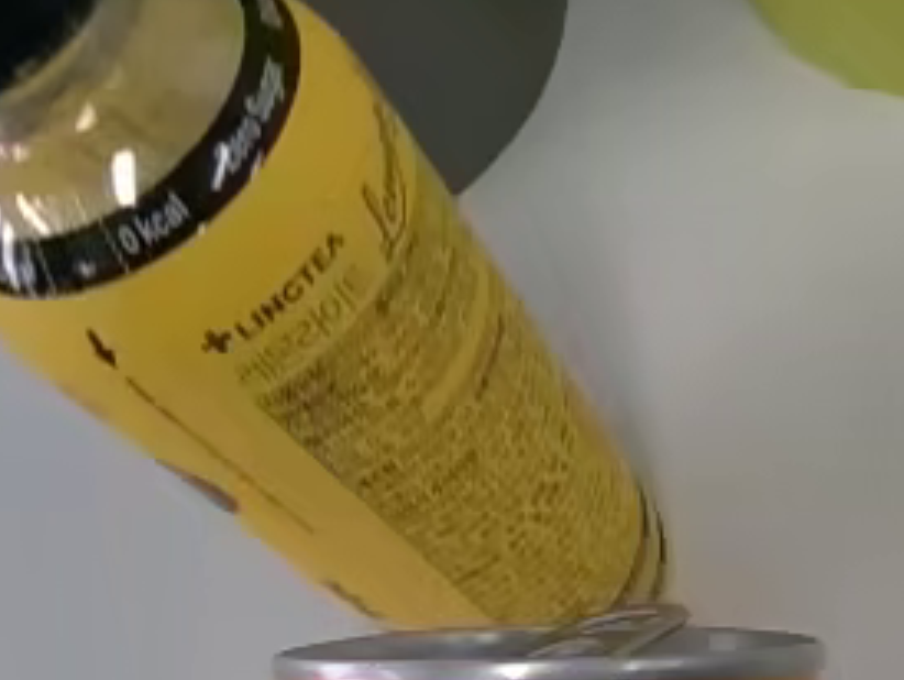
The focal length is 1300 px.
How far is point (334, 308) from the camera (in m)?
0.171
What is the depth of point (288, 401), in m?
0.177
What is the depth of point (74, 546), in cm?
36.5
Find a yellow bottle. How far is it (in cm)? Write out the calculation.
Location: (216, 229)
Opposite edges: (12, 349), (385, 100)
Span in pixels = √((385 − 12)² + (349 − 100)²) = 448 px
Actual span ≈ 5.9 cm
Distance = focal length × actual span ÷ span in pixels = 1300 × 5.9 ÷ 448 = 17.1 cm
